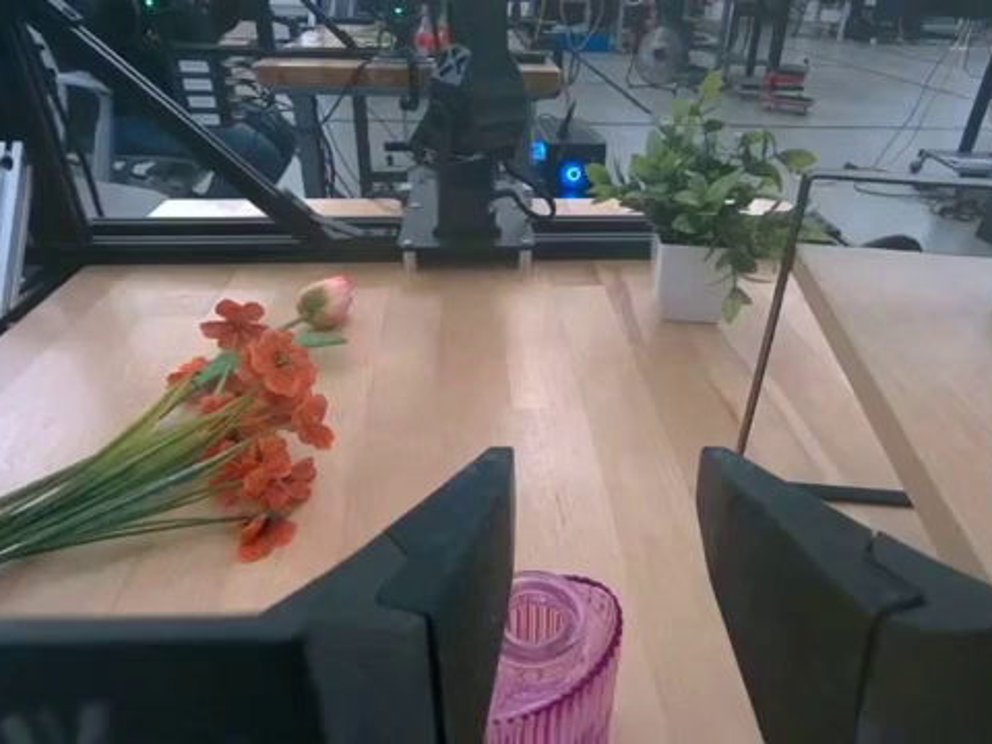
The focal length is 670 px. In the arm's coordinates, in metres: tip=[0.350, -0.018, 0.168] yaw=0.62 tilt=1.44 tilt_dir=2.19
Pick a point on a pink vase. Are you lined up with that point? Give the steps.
Pink vase: at (556, 660)
Where the gripper would land if lowered straight down: below the image
Offset right in the image ~ -0.007 m
Offset up in the image ~ 0.050 m
Image right, in the arm's axes = (cos(yaw), sin(yaw)) = (cos(0.62), sin(0.62)) = (0.814, 0.581)
Image up, in the arm's axes = (-sin(yaw), cos(yaw)) = (-0.581, 0.814)
Move = offset right * image right + offset up * image up = -0.007 * (0.814, 0.581) + 0.050 * (-0.581, 0.814) = (-0.035, 0.037) m
Goal = tip + move = (0.350, -0.018) + (-0.035, 0.037) = (0.315, 0.019) m
Length of the move = sqrt((-0.035)**2 + 0.037**2) = 0.051 m
Lined up (within 0.02 m)? 0.051 >= 0.02, so no
